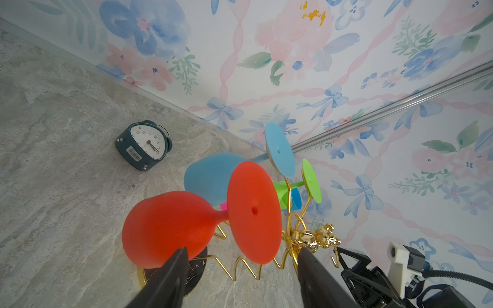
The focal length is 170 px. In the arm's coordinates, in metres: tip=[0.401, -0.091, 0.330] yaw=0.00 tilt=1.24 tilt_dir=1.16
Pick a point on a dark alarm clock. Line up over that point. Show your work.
Dark alarm clock: at (142, 143)
Spot straight below the gripper: (81, 274)
Offset right in the picture ≈ 0.001 m
Offset up in the picture ≈ 0.206 m
Picture right, in the arm's axes = (cos(yaw), sin(yaw)) = (cos(0.00), sin(0.00)) = (1.000, 0.000)
Picture up, in the arm's axes = (-sin(yaw), cos(yaw)) = (0.000, 1.000)
Move = offset right × picture right + offset up × picture up = 0.001 × (1.000, 0.000) + 0.206 × (0.000, 1.000) = (0.001, 0.206) m
New position = tip + move = (0.401, -0.091) + (0.001, 0.206) = (0.402, 0.115) m
Length of the move = √(0.001² + 0.206²) = 0.206 m
Lined up before moving (within 0.02 m)? 0.206 ≥ 0.02, so no
